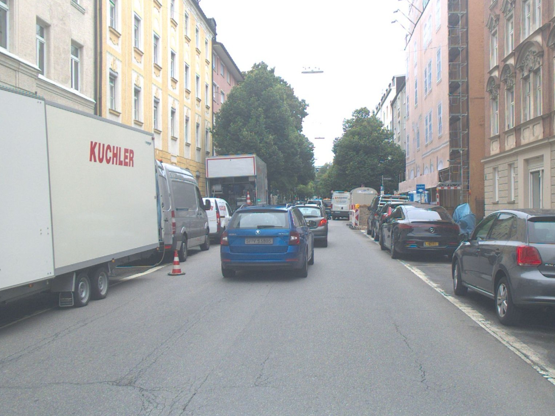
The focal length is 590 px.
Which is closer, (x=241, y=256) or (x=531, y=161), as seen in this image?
(x=241, y=256)

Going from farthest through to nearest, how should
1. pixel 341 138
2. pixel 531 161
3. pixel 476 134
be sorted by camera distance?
pixel 341 138, pixel 476 134, pixel 531 161

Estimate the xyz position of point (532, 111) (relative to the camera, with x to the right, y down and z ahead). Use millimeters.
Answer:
(10963, -3947, 24788)

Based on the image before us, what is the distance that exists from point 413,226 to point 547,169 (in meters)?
10.5

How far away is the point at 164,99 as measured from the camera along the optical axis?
124 feet

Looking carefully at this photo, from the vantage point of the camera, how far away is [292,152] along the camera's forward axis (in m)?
49.7

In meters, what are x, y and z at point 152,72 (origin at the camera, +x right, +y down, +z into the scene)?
(-7.45, -7.74, 35.24)

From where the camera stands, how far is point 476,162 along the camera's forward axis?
1410 inches

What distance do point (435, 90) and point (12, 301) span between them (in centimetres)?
3608

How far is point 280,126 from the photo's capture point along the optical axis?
4781 centimetres

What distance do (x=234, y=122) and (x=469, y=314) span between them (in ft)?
134

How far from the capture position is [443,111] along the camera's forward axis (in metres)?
37.3

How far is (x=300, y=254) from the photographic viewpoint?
11033 mm

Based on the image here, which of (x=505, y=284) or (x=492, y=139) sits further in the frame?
(x=492, y=139)

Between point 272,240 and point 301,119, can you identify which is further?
point 301,119

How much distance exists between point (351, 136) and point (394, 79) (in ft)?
67.6

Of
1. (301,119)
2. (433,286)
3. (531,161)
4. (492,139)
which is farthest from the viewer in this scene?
(301,119)

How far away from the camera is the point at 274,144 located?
48253 mm

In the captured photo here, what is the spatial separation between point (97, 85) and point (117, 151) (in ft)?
59.0

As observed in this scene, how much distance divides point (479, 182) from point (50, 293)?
31127 millimetres

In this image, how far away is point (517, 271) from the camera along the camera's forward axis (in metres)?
7.11

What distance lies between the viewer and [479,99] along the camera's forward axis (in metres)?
35.8

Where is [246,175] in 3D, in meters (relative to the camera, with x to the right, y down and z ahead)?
(-1.54, -1.54, 29.40)
